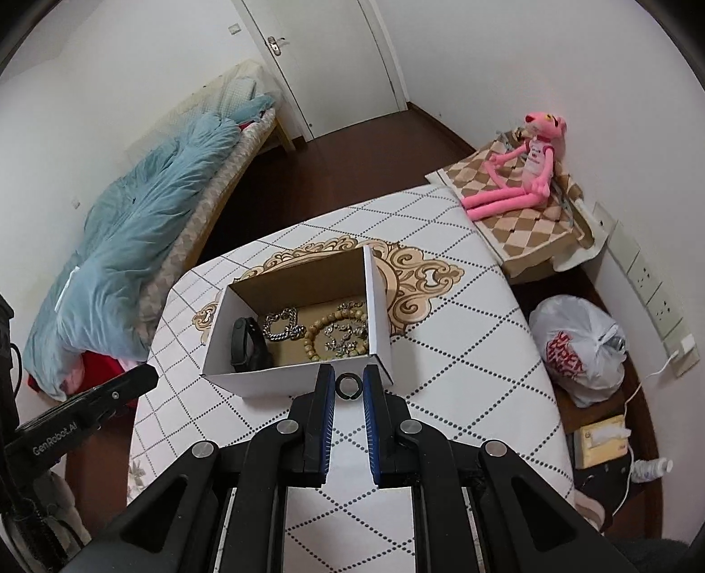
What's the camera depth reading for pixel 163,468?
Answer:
9.8 inches
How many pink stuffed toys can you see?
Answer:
There is one pink stuffed toy.
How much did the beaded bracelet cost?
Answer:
I can't tell its price from the photo.
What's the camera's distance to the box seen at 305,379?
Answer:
9.2 inches
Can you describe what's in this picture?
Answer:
Black robot grippers hold a small dark ring in front of an open box of jewelry and a dark watch-like item on a patterned white tablecloth, with a bed, a door and a pink plush toy in the room behind.
